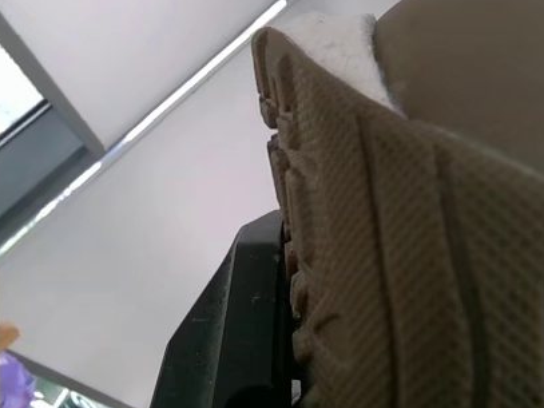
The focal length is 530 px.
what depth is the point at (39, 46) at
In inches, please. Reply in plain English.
The z-distance from the camera to the point at (39, 46) is 35.1 inches.
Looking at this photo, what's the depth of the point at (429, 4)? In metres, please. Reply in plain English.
From the viewpoint of this photo, the point at (429, 4) is 0.070 metres away.
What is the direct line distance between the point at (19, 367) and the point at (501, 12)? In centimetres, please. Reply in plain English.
A string stretched from the point at (19, 367) to the point at (501, 12) would measure 63.7 centimetres.
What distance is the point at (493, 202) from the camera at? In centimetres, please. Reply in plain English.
Seen from the camera, the point at (493, 202) lies at a depth of 5.4 centimetres.
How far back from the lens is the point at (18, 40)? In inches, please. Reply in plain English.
The point at (18, 40) is at a depth of 34.6 inches.
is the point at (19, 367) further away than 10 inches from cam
yep
